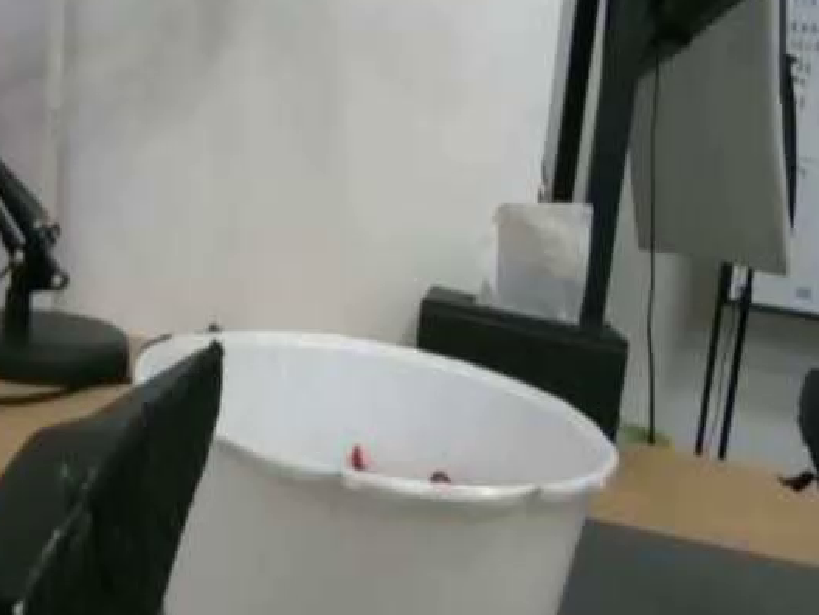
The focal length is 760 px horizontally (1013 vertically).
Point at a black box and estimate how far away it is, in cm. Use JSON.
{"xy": [577, 364], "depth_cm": 71.7}
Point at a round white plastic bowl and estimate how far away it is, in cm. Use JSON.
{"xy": [376, 604], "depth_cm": 28.8}
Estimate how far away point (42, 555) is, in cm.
8.1
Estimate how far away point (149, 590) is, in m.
0.10
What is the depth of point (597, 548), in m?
0.53
